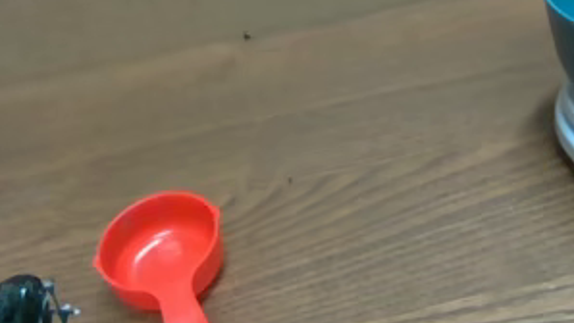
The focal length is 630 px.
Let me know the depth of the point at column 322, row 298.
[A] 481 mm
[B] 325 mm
[B]
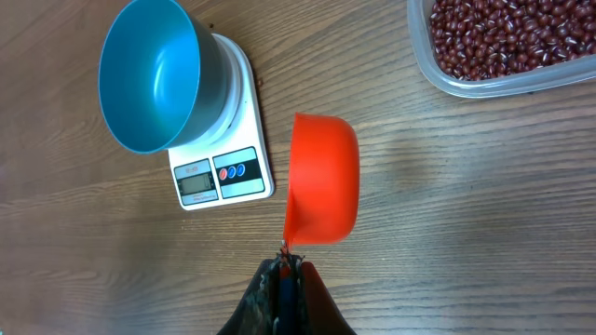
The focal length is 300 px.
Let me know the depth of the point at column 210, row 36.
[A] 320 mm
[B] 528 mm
[A]
